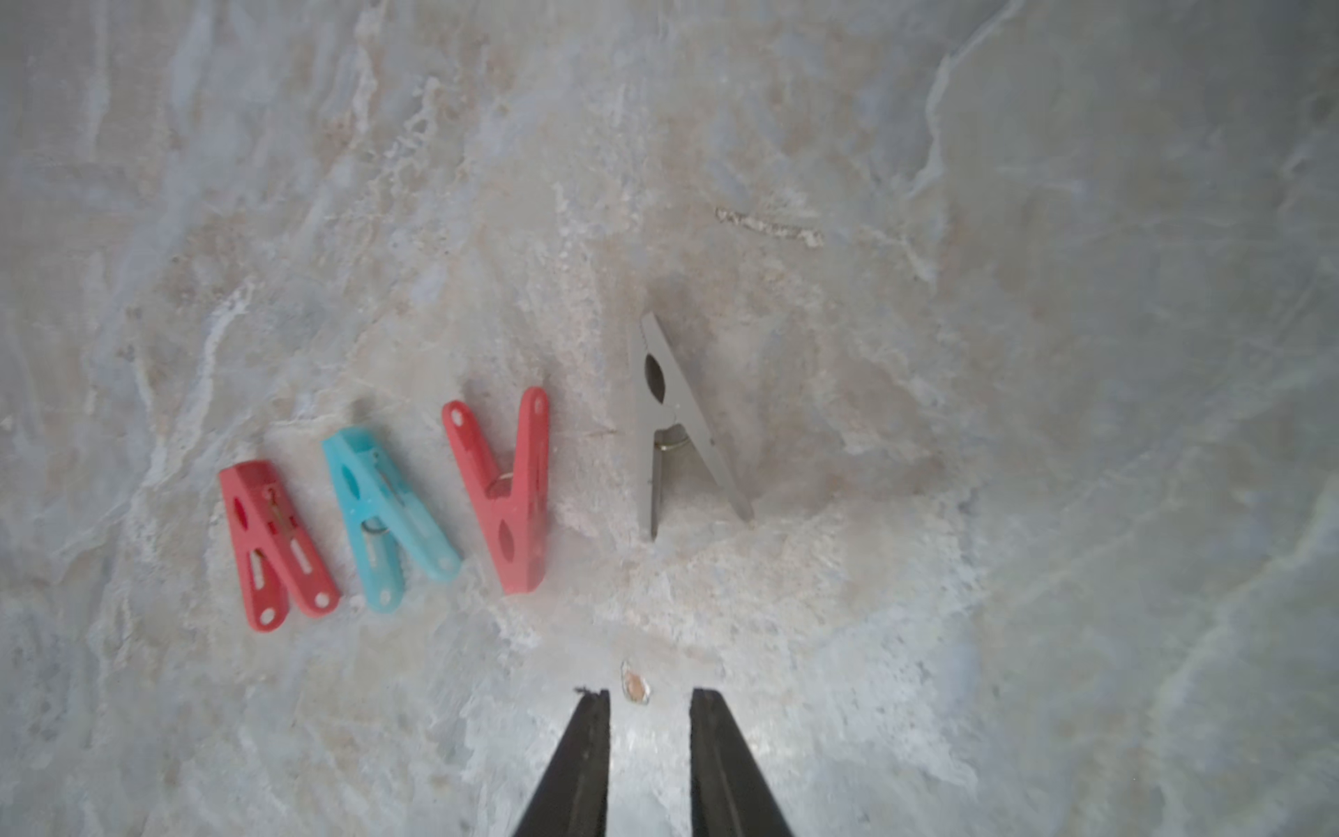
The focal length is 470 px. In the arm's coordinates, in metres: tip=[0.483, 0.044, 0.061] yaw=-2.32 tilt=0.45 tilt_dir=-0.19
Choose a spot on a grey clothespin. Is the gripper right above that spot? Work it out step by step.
Grey clothespin: pixel (670, 417)
Where the gripper would land: (688, 617)
Gap right in the picture ≈ -0.004 m
Gap up in the picture ≈ 0.054 m
Picture right, in the arm's axes = (cos(yaw), sin(yaw)) = (cos(-2.32), sin(-2.32)) = (-0.681, -0.732)
Picture up, in the arm's axes = (-sin(yaw), cos(yaw)) = (0.732, -0.681)
Move = gap right · picture right + gap up · picture up = -0.004 · (-0.681, -0.732) + 0.054 · (0.732, -0.681) = (0.042, -0.034) m
Goal = tip + move = (0.483, 0.044) + (0.042, -0.034) = (0.525, 0.010) m
Length of the move = √(0.042² + (-0.034)²) = 0.054 m
Lined up (within 0.02 m)? 0.054 ≥ 0.02, so no
